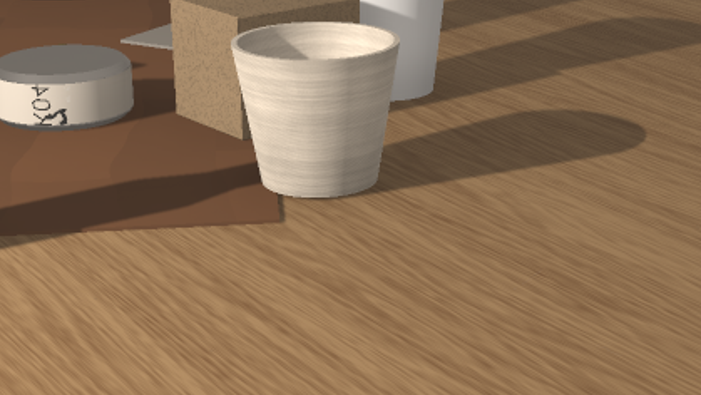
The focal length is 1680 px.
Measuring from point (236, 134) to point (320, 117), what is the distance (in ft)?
0.455

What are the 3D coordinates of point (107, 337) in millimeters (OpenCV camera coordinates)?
(-104, 60, 737)

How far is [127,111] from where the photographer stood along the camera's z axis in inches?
41.54

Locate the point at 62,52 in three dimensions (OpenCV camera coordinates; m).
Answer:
(-0.180, -0.091, 1.073)

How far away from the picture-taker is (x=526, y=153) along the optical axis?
976mm

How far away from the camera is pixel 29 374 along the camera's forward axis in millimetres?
703

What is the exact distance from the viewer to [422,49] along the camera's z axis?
3.549 feet

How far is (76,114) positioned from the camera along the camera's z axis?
1.026 metres

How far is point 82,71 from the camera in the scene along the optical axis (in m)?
1.028

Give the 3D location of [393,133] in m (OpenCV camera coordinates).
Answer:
(0.026, -0.039, 1.020)

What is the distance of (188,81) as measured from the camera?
1040 mm

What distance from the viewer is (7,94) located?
3.379ft

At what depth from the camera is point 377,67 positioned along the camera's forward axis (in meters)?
0.881
